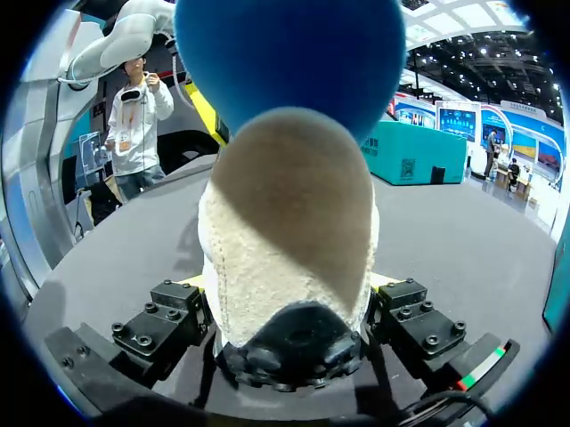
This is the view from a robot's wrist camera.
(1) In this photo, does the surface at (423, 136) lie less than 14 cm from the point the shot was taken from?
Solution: No.
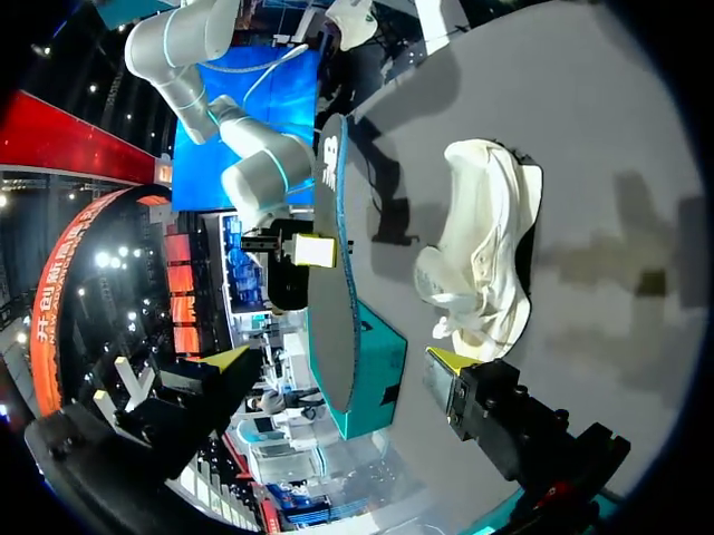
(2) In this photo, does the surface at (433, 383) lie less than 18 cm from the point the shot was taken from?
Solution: Yes.
